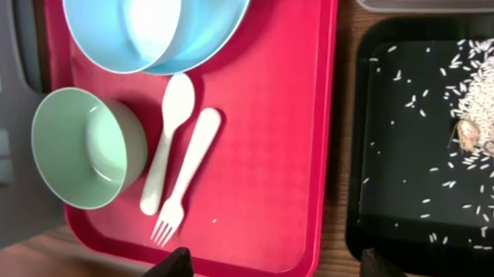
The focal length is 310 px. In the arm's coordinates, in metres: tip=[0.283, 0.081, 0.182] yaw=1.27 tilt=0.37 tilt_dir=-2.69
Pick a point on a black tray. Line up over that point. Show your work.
Black tray: at (399, 148)
Where the gripper would land: (331, 155)
Gap right in the picture: about 0.055 m
Gap up in the picture: about 0.010 m
Picture right, in the arm's axes = (cos(yaw), sin(yaw)) = (cos(1.27), sin(1.27)) = (0.296, 0.955)
Picture up, in the arm's axes = (-sin(yaw), cos(yaw)) = (-0.955, 0.296)
Move = gap right * picture right + gap up * picture up = 0.055 * (0.296, 0.955) + 0.010 * (-0.955, 0.296) = (0.007, 0.055) m
Goal = tip + move = (0.283, 0.081) + (0.007, 0.055) = (0.290, 0.136) m
Length of the move = sqrt(0.007^2 + 0.055^2) = 0.055 m
Already lined up (within 0.02 m)? 0.055 >= 0.02, so no
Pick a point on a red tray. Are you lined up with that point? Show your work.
Red tray: at (249, 232)
Where the gripper would land: (331, 155)
Gap right in the picture: about -0.078 m
Gap up in the picture: about -0.083 m
Picture right, in the arm's axes = (cos(yaw), sin(yaw)) = (cos(1.27), sin(1.27)) = (0.296, 0.955)
Picture up, in the arm's axes = (-sin(yaw), cos(yaw)) = (-0.955, 0.296)
Move = gap right * picture right + gap up * picture up = -0.078 * (0.296, 0.955) + (-0.083) * (-0.955, 0.296) = (0.056, -0.099) m
Goal = tip + move = (0.283, 0.081) + (0.056, -0.099) = (0.339, -0.018) m
Length of the move = sqrt(0.056^2 + (-0.099)^2) = 0.114 m
Lined up (within 0.02 m)? 0.114 >= 0.02, so no
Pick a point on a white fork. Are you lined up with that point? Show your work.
White fork: at (208, 123)
Where the gripper would land: (331, 155)
Gap right in the picture: about -0.116 m
Gap up in the picture: about 0.025 m
Picture right, in the arm's axes = (cos(yaw), sin(yaw)) = (cos(1.27), sin(1.27)) = (0.296, 0.955)
Picture up, in the arm's axes = (-sin(yaw), cos(yaw)) = (-0.955, 0.296)
Move = gap right * picture right + gap up * picture up = -0.116 * (0.296, 0.955) + 0.025 * (-0.955, 0.296) = (-0.058, -0.103) m
Goal = tip + move = (0.283, 0.081) + (-0.058, -0.103) = (0.225, -0.022) m
Length of the move = sqrt((-0.058)^2 + (-0.103)^2) = 0.118 m
Lined up (within 0.02 m)? 0.118 >= 0.02, so no
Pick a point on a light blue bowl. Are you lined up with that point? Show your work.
Light blue bowl: at (120, 8)
Where the gripper would land: (331, 155)
Gap right in the picture: about -0.207 m
Gap up in the picture: about 0.135 m
Picture right, in the arm's axes = (cos(yaw), sin(yaw)) = (cos(1.27), sin(1.27)) = (0.296, 0.955)
Picture up, in the arm's axes = (-sin(yaw), cos(yaw)) = (-0.955, 0.296)
Move = gap right * picture right + gap up * picture up = -0.207 * (0.296, 0.955) + 0.135 * (-0.955, 0.296) = (-0.190, -0.158) m
Goal = tip + move = (0.283, 0.081) + (-0.190, -0.158) = (0.093, -0.077) m
Length of the move = sqrt((-0.190)^2 + (-0.158)^2) = 0.247 m
Lined up (within 0.02 m)? 0.247 >= 0.02, so no
